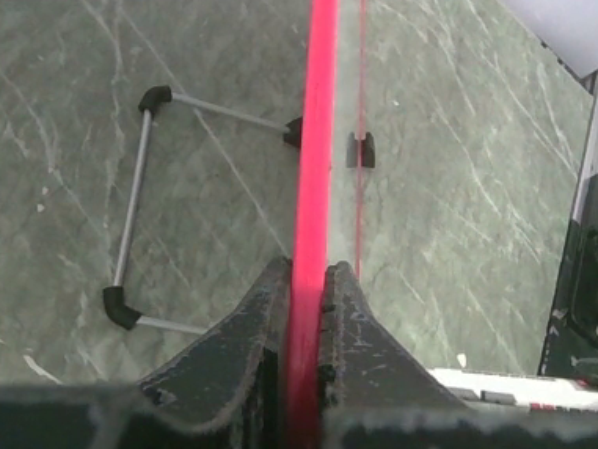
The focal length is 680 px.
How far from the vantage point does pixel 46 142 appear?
0.387 m

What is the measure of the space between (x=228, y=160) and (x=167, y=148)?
42 mm

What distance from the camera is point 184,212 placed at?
0.418m

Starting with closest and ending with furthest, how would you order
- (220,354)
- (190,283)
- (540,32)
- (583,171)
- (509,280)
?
(220,354) < (190,283) < (509,280) < (583,171) < (540,32)

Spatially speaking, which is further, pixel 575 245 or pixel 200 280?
pixel 575 245

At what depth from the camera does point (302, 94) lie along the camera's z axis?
511 millimetres

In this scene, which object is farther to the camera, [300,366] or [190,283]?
[190,283]

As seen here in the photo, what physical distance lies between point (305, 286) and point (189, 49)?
0.380 metres

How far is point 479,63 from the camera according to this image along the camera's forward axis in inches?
26.14

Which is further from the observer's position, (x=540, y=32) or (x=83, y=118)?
(x=540, y=32)

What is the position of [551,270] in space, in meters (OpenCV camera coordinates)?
(0.227, 0.041, 0.596)

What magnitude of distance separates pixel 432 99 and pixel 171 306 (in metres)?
0.323

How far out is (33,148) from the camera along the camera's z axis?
1.255 ft

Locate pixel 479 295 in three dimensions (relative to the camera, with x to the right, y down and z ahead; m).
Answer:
(0.144, 0.056, 0.532)

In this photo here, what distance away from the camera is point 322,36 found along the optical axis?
147mm

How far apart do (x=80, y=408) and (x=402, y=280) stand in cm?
46.8

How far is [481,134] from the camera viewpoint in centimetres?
61.8

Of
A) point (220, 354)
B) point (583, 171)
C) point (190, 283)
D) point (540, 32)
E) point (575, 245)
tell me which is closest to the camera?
point (220, 354)

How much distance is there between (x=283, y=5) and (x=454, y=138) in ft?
0.620

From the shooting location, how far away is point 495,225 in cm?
57.7

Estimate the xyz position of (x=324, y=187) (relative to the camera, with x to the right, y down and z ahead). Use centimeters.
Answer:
(0.5, -0.7, 13.1)

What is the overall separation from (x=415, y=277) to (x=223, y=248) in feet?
0.511

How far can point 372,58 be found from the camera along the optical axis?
574 millimetres
